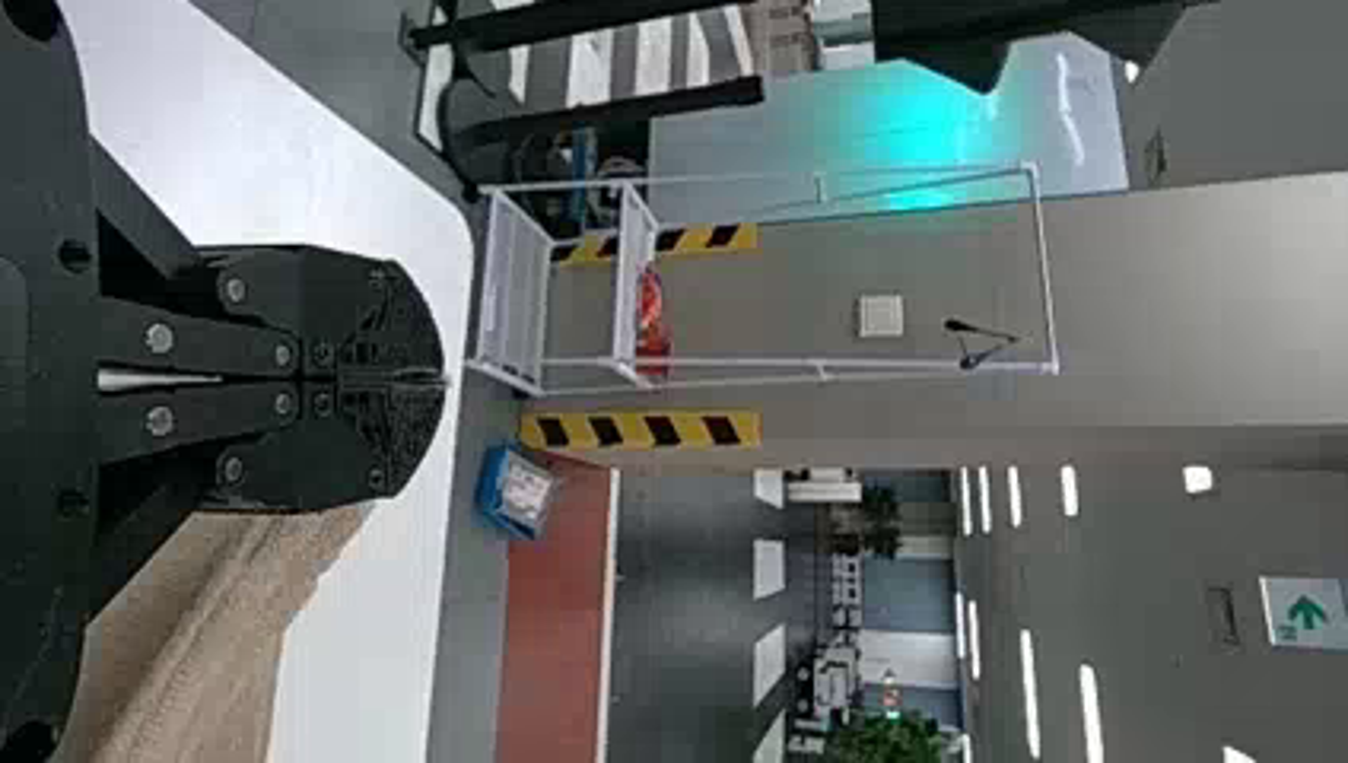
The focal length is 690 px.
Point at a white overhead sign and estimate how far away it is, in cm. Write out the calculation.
Pixel: (1305, 599)
Opposite edges: (1303, 580), (1303, 646)
Span in pixels = 646 - 580 = 66 px
True span ≈ 22.0 cm
Distance from the camera = focal length × true span / span in pixels = 690 × 22.0 / 66 = 230.0 cm
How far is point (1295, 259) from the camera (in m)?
1.749
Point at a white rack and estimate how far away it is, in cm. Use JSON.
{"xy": [516, 357], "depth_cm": 216.6}
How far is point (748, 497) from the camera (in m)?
6.347
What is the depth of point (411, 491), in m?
0.519
